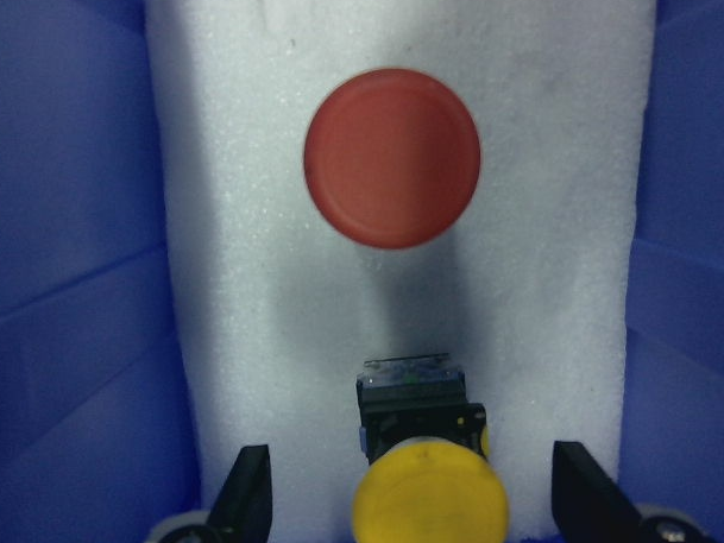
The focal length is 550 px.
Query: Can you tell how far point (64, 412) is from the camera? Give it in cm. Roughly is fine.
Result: 14
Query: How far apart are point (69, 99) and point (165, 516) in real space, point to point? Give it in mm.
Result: 146
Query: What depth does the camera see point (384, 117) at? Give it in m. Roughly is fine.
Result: 0.11
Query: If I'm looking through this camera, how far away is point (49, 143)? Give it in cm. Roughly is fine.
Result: 14
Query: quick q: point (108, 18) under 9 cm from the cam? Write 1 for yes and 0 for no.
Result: 0
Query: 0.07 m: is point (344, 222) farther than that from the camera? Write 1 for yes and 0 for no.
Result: 1
